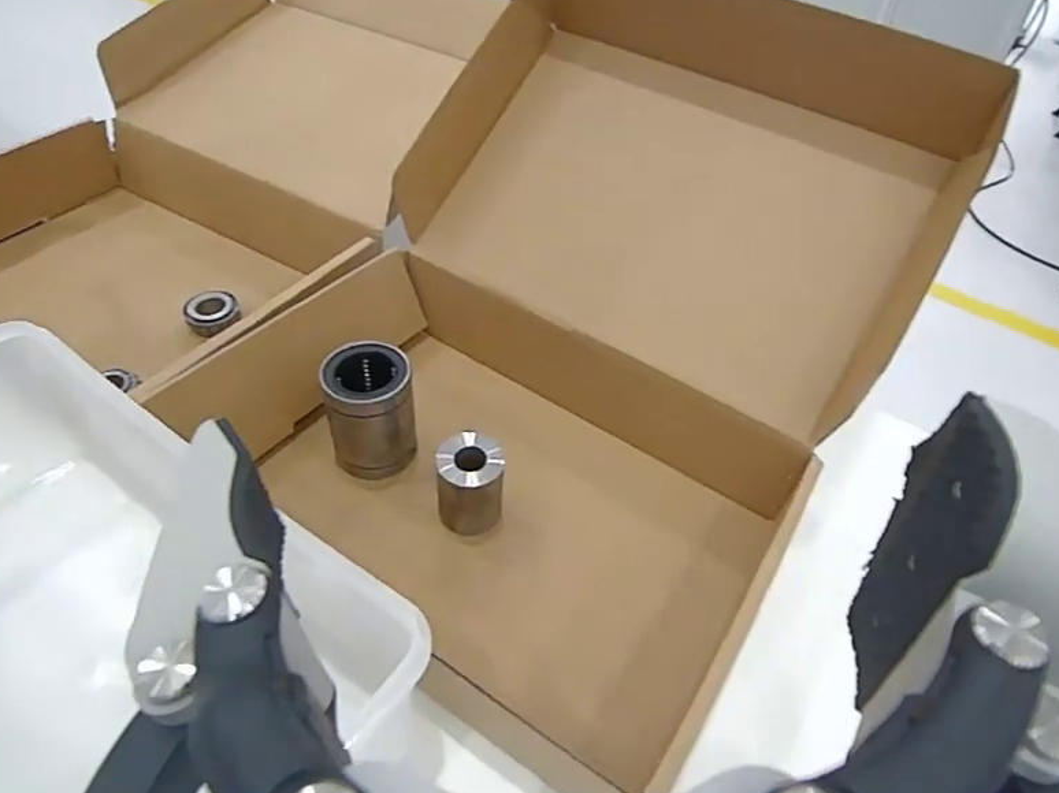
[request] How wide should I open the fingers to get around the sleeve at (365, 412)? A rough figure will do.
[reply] 0.05 m or so.
